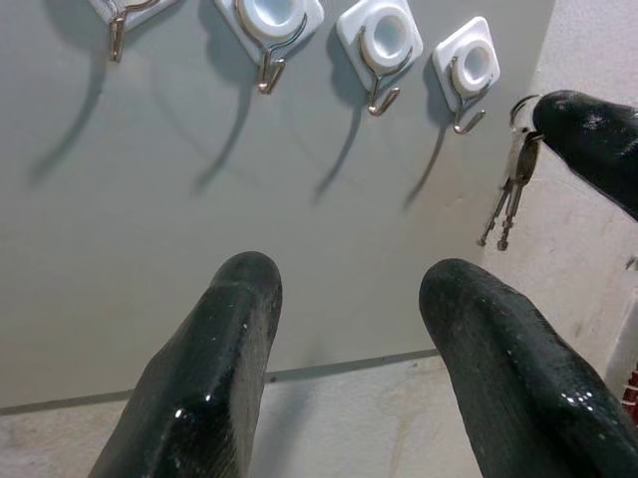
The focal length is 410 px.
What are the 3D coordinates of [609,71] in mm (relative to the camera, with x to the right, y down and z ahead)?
(219, -128, 302)

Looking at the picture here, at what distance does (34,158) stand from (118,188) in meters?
0.032

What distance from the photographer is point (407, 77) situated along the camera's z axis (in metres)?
0.223

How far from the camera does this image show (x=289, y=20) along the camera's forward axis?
18.0cm

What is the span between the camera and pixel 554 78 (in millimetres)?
276

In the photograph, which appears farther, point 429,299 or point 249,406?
point 429,299

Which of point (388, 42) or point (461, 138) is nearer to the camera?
point (388, 42)

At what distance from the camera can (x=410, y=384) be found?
12.25 inches

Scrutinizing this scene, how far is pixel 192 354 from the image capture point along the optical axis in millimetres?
62

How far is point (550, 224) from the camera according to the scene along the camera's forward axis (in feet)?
1.071

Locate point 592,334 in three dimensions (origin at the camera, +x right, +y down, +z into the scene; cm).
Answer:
(28.5, 10.0, 41.8)

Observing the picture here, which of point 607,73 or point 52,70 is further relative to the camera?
point 607,73

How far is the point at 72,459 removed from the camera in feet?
0.691

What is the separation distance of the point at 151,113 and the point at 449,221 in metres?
0.191

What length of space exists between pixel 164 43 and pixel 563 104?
0.541ft

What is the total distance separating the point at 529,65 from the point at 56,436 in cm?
35.1

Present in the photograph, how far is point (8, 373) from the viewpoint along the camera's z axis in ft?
0.601

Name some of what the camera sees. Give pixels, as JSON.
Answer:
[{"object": "keys", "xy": [510, 189]}]
